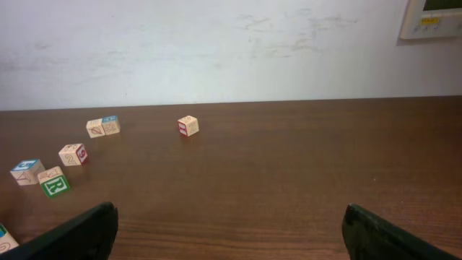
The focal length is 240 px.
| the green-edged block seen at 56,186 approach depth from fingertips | 217mm |
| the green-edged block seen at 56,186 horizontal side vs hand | Left |
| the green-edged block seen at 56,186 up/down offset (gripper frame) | 160mm down |
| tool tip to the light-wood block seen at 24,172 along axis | 239mm |
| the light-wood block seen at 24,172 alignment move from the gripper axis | 333mm left; 150mm down |
